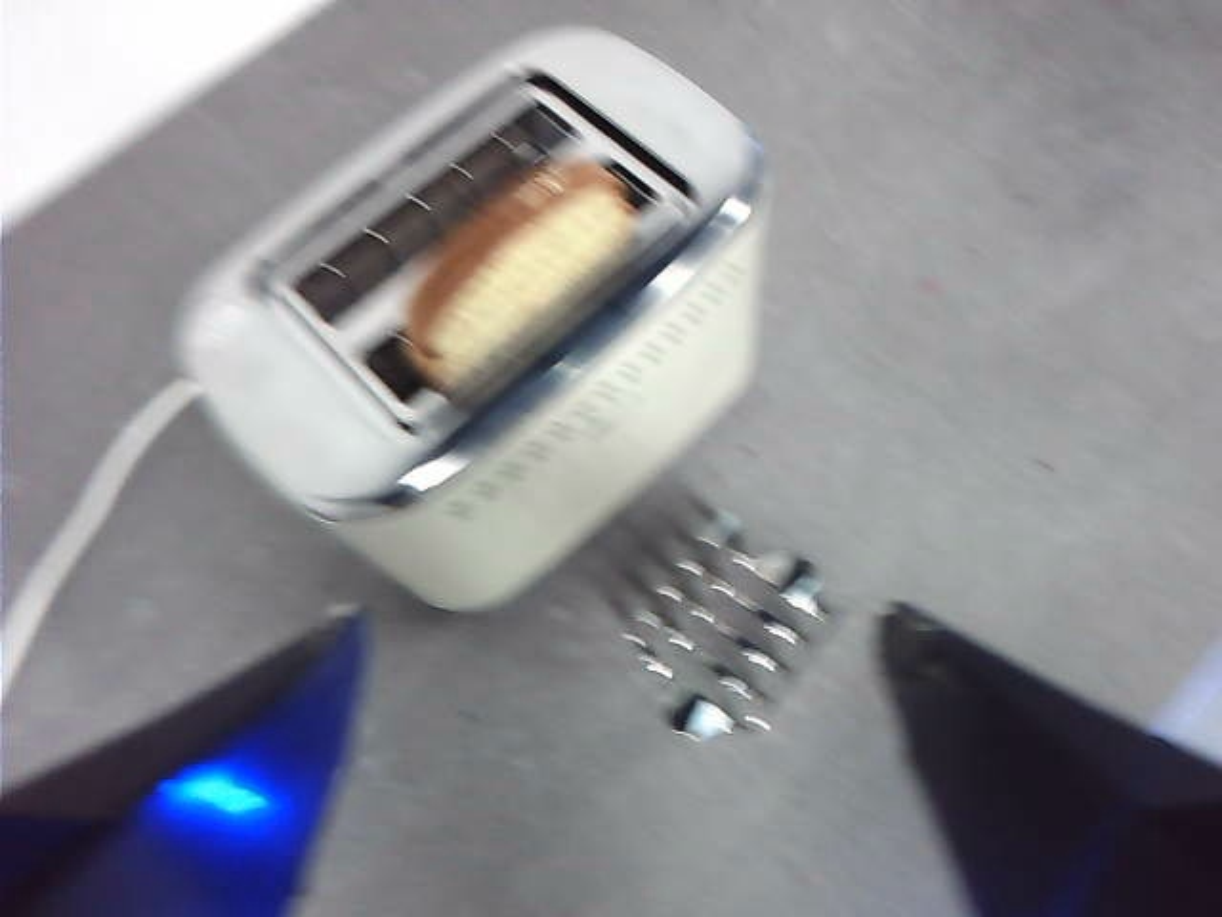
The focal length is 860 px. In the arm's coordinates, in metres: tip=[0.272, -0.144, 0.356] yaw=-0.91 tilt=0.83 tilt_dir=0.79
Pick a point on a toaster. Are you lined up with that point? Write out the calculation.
Toaster: at (592, 425)
Spot straight below the gripper: (724, 815)
Gap right in the image ≈ -0.043 m
Gap up in the image ≈ 0.151 m
Image right, in the arm's axes = (cos(yaw), sin(yaw)) = (cos(-0.91), sin(-0.91)) = (0.614, -0.790)
Image up, in the arm's axes = (-sin(yaw), cos(yaw)) = (0.790, 0.614)
Move = gap right × image right + gap up × image up = -0.043 × (0.614, -0.790) + 0.151 × (0.790, 0.614) = (0.093, 0.127) m
Target = tip + move = (0.272, -0.144) + (0.093, 0.127) = (0.365, -0.017) m
Length of the move = √(0.093² + 0.127²) = 0.157 m
Lined up (within 0.02 m)? 0.157 ≥ 0.02, so no
